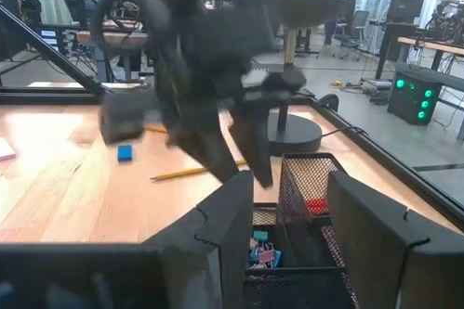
**Question:** Guess how far the small blue eraser @ column 125, row 152 is from the lens.
**Answer:** Roughly 47.9 cm.

**Question:** Is the yellow pencil @ column 192, row 173 still farther away than 13 cm along the line the tool tip is pointing?
**Answer:** Yep.

**Question:** Tell me whether the yellow pencil @ column 192, row 173 is left or right of the end effector.
**Answer:** Left.

